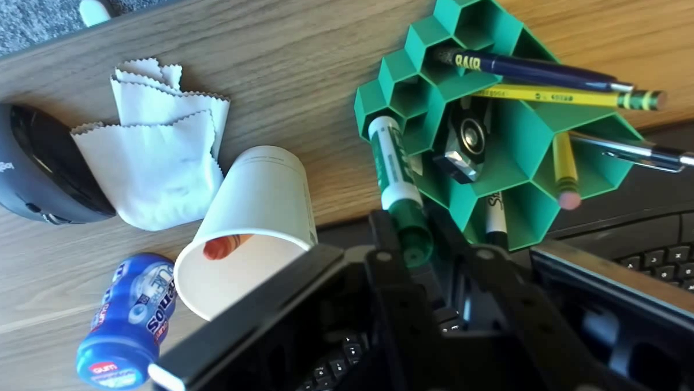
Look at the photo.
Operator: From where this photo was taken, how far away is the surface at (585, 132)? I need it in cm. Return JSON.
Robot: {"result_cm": 23.0}
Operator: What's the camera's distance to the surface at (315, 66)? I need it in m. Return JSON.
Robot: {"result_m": 0.272}
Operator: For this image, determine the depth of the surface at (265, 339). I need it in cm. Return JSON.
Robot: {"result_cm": 9.1}
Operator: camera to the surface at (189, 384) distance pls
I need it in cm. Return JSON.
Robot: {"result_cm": 7.7}
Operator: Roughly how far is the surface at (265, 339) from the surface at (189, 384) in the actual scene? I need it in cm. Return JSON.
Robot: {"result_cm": 1.8}
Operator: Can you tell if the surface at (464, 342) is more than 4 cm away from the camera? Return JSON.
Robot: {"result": true}
